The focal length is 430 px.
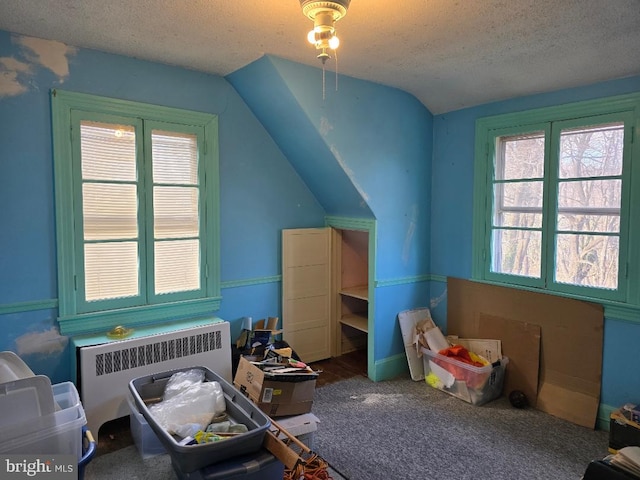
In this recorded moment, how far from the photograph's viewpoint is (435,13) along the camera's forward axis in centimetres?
217

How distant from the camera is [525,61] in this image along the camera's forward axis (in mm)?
2764

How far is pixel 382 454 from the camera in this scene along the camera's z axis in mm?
2617

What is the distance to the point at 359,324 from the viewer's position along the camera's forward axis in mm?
4062

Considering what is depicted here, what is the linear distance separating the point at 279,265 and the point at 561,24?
259 cm

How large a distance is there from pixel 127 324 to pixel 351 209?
1963mm

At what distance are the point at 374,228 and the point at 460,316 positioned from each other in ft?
3.69

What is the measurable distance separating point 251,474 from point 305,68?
2516mm

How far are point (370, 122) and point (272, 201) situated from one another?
3.41 ft

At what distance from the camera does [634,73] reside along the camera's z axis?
9.11 ft

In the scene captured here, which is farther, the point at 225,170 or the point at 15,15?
the point at 225,170

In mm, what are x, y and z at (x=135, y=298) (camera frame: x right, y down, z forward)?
(-1293, 410, 3041)

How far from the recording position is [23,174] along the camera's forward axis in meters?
2.62

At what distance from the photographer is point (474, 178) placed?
366 centimetres

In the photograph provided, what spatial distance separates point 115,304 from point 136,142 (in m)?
1.12

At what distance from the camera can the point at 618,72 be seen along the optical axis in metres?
2.79

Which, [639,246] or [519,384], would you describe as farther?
[519,384]

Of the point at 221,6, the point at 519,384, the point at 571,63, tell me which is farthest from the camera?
the point at 519,384

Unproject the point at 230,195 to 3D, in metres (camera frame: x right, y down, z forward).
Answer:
(-0.71, -0.35, 3.45)

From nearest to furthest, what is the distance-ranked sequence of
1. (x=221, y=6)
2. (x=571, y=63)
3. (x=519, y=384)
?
1. (x=221, y=6)
2. (x=571, y=63)
3. (x=519, y=384)

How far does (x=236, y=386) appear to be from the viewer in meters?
2.81

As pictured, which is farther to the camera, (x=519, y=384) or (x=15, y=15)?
(x=519, y=384)

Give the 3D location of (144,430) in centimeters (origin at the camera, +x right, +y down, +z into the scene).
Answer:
(-102, 111, 253)
